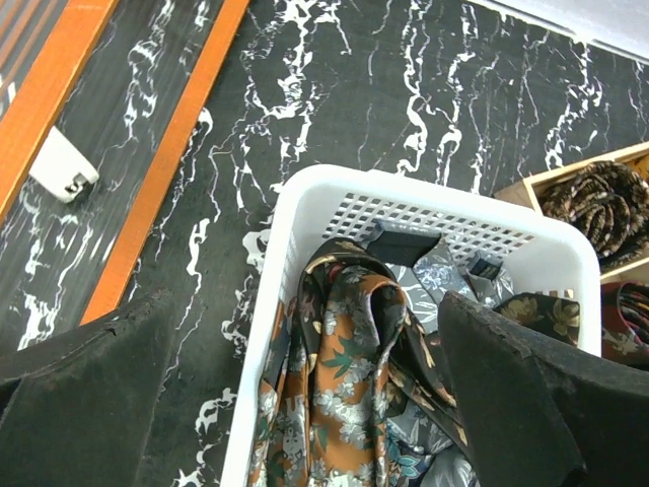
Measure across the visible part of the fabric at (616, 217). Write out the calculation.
Real size ≈ 9.2 cm
Edges: (573, 177), (647, 246)
Size in pixels = √((647 - 573)² + (246 - 177)²) = 101 px
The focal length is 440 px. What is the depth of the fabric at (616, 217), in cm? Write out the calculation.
Distance from the camera = focal length · real size / size in pixels = 440 · 9.2 / 101 = 40.1 cm
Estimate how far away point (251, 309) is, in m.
0.390
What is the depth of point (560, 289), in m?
0.361
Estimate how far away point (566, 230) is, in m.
0.347
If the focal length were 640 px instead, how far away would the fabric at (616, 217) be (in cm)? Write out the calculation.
Distance from the camera = focal length · real size / size in pixels = 640 · 9.2 / 101 = 58.3 cm
